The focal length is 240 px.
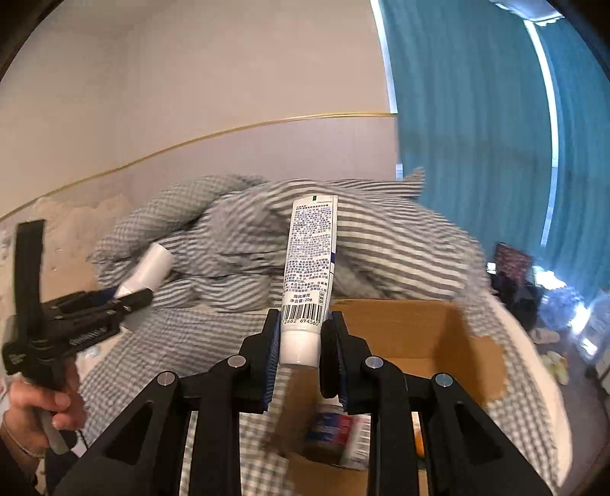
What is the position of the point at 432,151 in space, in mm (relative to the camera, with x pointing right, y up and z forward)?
(800, 655, 1218)

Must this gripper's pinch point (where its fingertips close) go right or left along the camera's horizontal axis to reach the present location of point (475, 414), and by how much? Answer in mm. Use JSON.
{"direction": "right", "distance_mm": 50}

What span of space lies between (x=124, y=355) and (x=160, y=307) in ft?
0.729

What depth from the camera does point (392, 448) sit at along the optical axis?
0.134ft

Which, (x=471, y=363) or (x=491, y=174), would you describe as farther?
(x=491, y=174)

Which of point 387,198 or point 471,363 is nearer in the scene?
point 471,363

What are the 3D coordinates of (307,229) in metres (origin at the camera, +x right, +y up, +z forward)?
(0.001, 0.017, 0.152)

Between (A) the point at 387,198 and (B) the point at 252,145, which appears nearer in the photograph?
(A) the point at 387,198

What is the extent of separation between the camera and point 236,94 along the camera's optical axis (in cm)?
115.3

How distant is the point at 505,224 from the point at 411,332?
1.740 meters

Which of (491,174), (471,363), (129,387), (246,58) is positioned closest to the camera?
(471,363)

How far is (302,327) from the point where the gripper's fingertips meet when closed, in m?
0.016

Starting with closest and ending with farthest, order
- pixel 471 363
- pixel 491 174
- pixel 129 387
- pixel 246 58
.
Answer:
pixel 471 363
pixel 129 387
pixel 246 58
pixel 491 174

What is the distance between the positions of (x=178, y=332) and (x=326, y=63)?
1.477 meters

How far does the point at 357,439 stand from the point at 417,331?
0.232 meters

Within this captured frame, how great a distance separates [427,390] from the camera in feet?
0.209

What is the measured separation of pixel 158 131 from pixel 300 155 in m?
1.073

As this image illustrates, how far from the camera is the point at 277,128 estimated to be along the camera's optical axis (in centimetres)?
123.6

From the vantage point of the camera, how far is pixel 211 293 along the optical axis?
66.1 centimetres

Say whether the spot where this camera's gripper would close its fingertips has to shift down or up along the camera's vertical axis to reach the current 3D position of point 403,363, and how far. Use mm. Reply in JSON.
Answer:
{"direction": "down", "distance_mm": 180}

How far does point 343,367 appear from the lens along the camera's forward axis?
3.01 inches

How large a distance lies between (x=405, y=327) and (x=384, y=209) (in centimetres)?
23.1

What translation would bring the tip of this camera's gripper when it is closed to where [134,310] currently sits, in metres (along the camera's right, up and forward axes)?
(-0.161, -0.014, 0.044)

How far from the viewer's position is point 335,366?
85mm

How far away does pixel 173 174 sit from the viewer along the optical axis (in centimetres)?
142.2

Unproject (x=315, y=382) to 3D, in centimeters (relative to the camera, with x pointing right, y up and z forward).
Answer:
(1.6, -20.4, 34.1)

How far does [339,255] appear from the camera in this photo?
492mm
